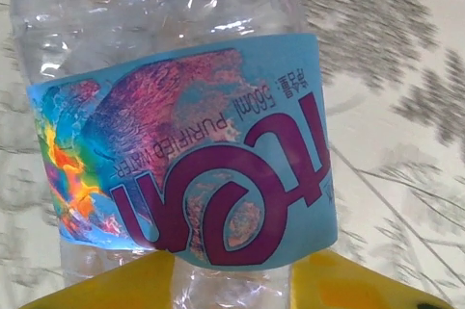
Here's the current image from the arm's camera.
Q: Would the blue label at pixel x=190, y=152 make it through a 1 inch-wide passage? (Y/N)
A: N
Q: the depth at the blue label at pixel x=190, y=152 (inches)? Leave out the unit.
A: 3.2
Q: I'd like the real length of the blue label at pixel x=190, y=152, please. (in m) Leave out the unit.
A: 0.070
